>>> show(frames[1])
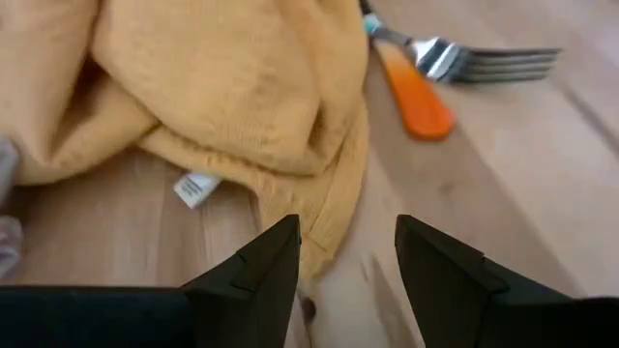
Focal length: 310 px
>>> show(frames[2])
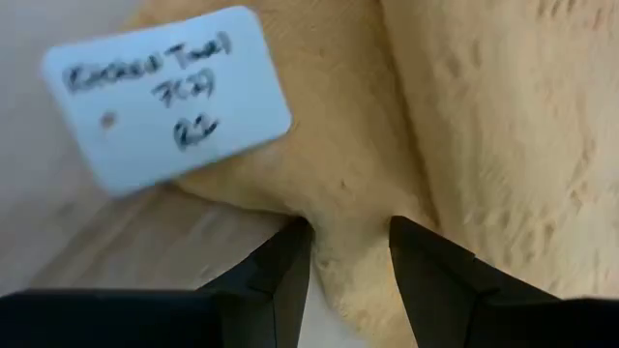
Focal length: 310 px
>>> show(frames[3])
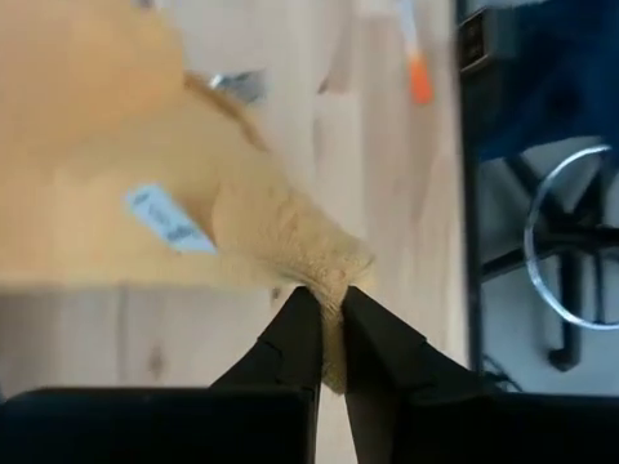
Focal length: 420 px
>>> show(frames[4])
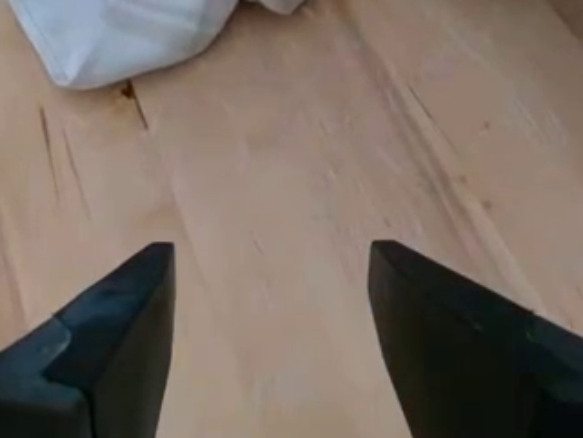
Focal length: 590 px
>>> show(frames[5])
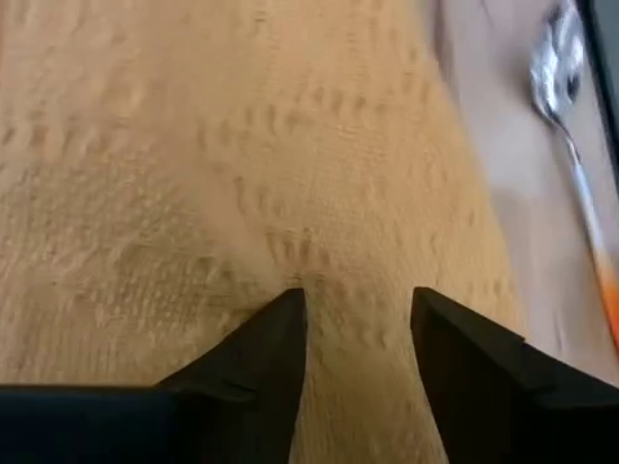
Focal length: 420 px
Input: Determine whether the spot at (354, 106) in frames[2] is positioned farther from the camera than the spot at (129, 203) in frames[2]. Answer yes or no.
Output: Yes.
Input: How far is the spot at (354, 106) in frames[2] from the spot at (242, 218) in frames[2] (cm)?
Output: I get 5.4 cm.
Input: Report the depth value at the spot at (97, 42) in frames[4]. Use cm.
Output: The depth is 30.5 cm.
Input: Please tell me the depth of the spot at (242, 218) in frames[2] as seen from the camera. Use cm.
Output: Estimated at 10.5 cm.
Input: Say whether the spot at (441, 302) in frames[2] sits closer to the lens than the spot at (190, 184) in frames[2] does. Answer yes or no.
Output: Yes.
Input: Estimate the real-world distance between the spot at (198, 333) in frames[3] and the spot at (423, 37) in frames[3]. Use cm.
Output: 33.8 cm
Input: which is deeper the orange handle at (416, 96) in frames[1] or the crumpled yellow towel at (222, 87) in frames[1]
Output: Probably the orange handle.
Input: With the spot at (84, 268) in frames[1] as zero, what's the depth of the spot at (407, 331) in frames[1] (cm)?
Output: Something like -3.3 cm.
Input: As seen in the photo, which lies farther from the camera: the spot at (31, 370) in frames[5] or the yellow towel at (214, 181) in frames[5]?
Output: The yellow towel at (214, 181) in frames[5] is the farther one.
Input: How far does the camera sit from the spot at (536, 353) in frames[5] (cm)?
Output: Approximately 6.9 cm.
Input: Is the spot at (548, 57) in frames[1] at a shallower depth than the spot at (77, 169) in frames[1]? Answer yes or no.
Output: No.
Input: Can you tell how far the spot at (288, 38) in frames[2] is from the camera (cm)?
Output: That's 10.2 cm.
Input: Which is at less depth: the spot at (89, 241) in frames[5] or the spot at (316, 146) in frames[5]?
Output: Looks like the spot at (89, 241) in frames[5].
